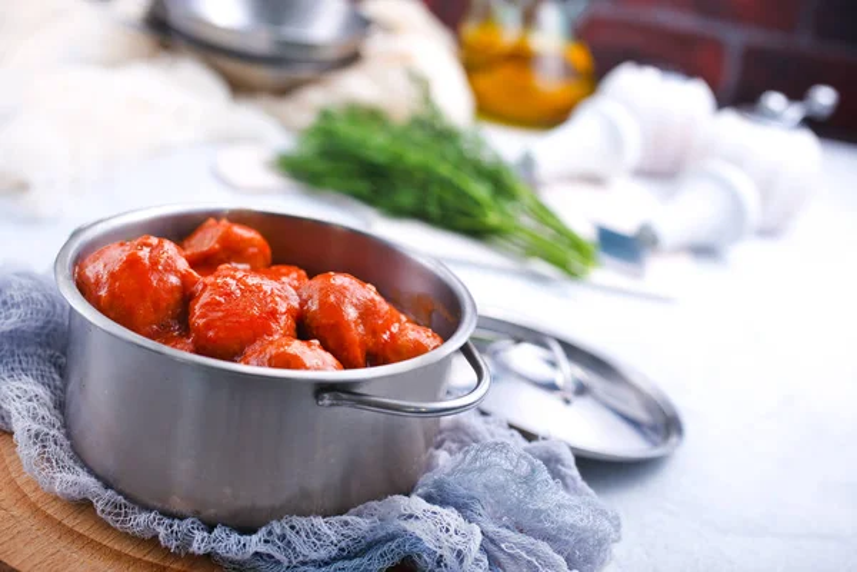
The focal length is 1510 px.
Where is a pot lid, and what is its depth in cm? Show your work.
Location: (573, 393)
Edges: (472, 341), (677, 445)
Size in the image = √((677 − 472)² + (445 − 341)²) = 230 px
Actual size ≈ 10.6 cm
Distance = focal length × actual size ÷ size in the image = 1510 × 10.6 ÷ 230 = 69.6 cm
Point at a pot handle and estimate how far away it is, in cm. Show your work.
Location: (416, 405)
Edges: (317, 403), (490, 383)
Size in the image = √((490 − 317)² + (403 − 383)²) = 174 px
Actual size ≈ 6.2 cm
Distance = focal length × actual size ÷ size in the image = 1510 × 6.2 ÷ 174 = 53.8 cm
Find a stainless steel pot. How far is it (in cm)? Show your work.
Location: (260, 408)
Edges: (67, 399), (487, 378)
Size in the image = √((487 − 67)² + (399 − 378)²) = 421 px
Actual size ≈ 15.3 cm
Distance = focal length × actual size ÷ size in the image = 1510 × 15.3 ÷ 421 = 54.9 cm
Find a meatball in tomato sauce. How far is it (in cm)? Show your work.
Location: (360, 322)
Edges: (300, 293), (429, 351)
Size in the image = √((429 − 300)² + (351 − 293)²) = 141 px
Actual size ≈ 5.5 cm
Distance = focal length × actual size ÷ size in the image = 1510 × 5.5 ÷ 141 = 58.9 cm
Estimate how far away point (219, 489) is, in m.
0.548
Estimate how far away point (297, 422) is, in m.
0.539
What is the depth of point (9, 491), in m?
0.566
